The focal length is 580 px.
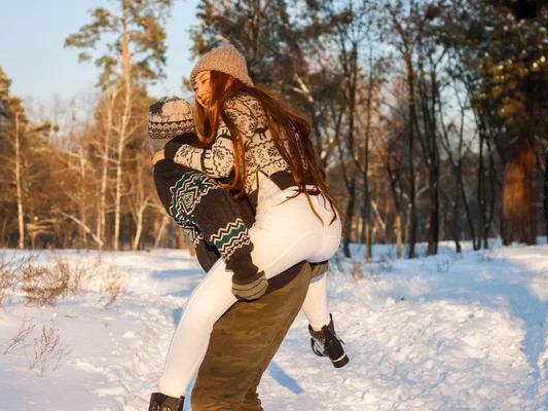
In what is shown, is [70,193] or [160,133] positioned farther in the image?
[70,193]

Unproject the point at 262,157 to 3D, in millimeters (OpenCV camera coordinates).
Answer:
(-44, -185, 2228)

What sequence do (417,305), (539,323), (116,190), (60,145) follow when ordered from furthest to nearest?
(60,145)
(116,190)
(417,305)
(539,323)

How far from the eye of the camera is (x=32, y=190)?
35892 mm

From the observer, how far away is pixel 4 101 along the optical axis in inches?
1561

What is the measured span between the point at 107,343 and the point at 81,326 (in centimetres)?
56

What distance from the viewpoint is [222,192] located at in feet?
6.84

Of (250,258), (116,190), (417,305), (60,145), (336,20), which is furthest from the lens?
(60,145)

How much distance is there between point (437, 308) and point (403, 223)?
53829mm

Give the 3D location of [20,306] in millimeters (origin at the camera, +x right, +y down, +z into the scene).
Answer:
(-2637, 1052, 5911)

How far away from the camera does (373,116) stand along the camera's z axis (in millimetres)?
32489

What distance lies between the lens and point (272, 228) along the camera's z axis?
2118mm

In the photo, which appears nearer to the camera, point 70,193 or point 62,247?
point 62,247

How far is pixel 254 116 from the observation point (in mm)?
2223

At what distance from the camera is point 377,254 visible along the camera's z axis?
26.9 metres

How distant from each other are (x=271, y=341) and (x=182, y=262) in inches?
730

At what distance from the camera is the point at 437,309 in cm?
718

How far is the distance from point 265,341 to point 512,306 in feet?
19.0

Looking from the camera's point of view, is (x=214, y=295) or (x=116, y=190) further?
(x=116, y=190)

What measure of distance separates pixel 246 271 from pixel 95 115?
35.7 meters

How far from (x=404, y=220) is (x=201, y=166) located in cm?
5959

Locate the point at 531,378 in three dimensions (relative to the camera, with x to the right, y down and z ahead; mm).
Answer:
(2090, 1410, 4732)

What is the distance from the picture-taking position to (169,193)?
224 cm
